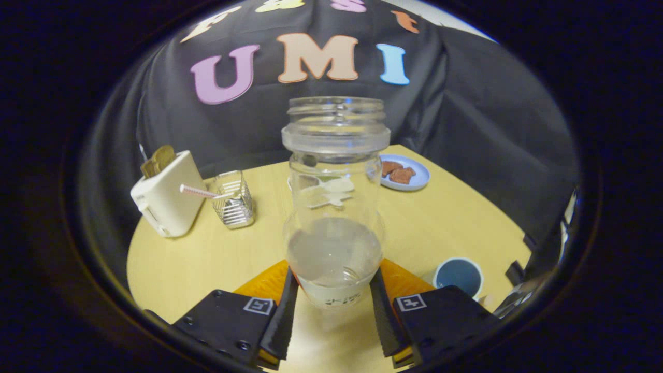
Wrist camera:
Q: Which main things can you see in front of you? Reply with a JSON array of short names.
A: ["clear bottle", "toaster", "wire basket", "plate with brown food", "blue cup", "table", "dark curtain", "colourful letters"]
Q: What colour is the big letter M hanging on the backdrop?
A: The letter M is a peach-orange colour.
Q: Would you say the blue plate @ <421, 175> lies more than 20 centimeters from where the camera is? (Y/N)
A: Y
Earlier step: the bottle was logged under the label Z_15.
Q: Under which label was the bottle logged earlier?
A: The bottle was logged under the label Z_15.
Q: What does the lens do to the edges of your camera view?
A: Dark, rounded fisheye vignetting
